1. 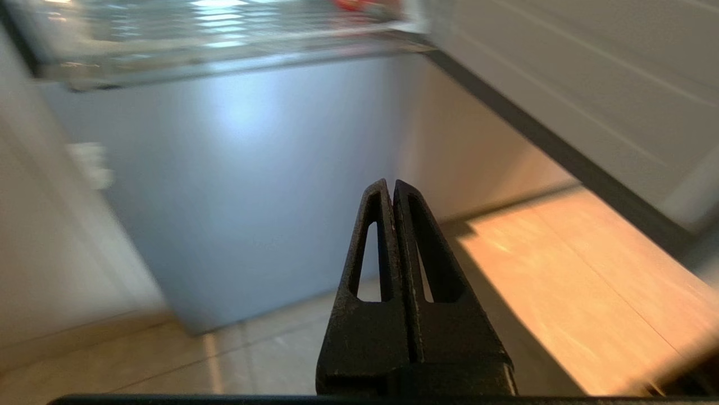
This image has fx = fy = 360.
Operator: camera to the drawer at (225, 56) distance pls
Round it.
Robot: 43 centimeters
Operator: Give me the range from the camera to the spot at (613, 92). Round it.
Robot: 33 centimeters
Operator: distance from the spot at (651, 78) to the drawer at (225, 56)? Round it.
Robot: 43 centimeters
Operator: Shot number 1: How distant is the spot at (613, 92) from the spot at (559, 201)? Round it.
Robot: 131 centimeters
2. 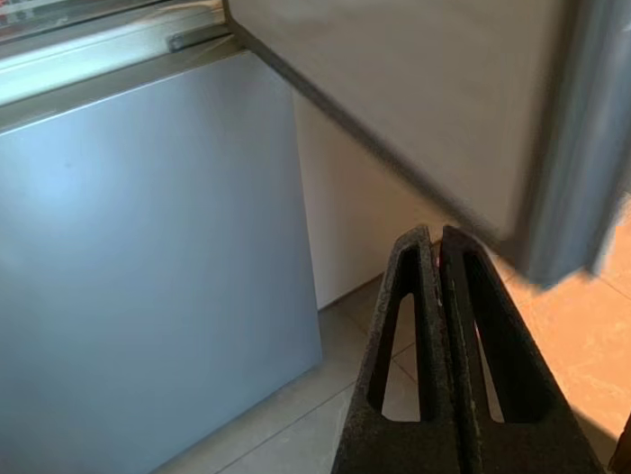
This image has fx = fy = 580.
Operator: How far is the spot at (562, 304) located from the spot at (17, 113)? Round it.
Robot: 121 centimeters
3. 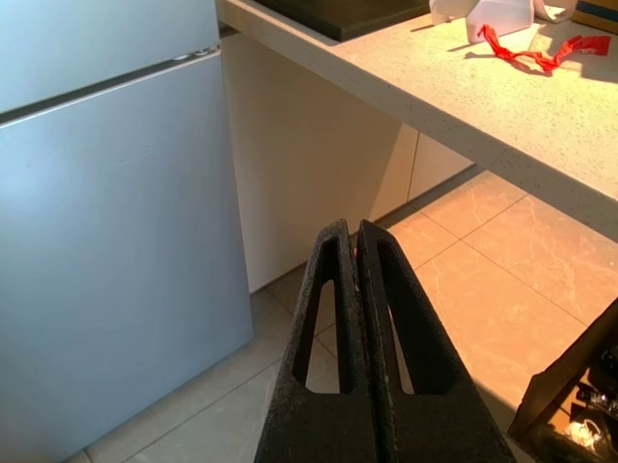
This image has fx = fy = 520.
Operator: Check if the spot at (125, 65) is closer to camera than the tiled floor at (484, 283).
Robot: Yes
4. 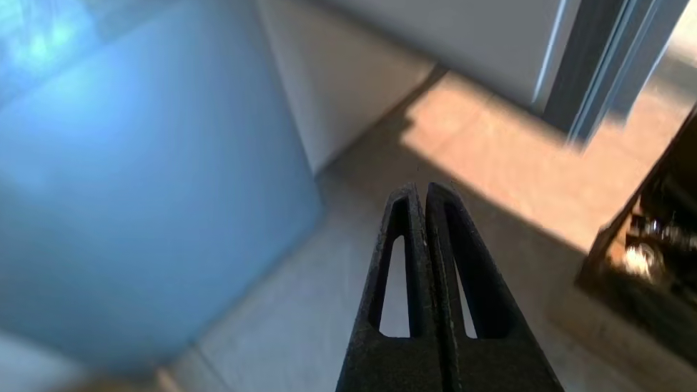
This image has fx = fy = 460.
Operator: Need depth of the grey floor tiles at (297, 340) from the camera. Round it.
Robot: 112 centimeters
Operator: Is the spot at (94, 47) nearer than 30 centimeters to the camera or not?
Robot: No
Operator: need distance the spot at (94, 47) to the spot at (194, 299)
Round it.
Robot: 60 centimeters
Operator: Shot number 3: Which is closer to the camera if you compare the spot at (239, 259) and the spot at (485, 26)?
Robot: The spot at (485, 26)
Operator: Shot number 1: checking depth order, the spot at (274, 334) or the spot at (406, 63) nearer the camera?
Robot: The spot at (406, 63)
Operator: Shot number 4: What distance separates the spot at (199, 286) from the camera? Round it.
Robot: 104 centimeters
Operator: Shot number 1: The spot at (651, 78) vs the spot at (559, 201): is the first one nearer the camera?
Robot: Yes
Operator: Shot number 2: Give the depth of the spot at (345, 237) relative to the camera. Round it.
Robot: 126 centimeters
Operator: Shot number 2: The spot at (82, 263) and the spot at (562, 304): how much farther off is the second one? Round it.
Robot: 56 centimeters
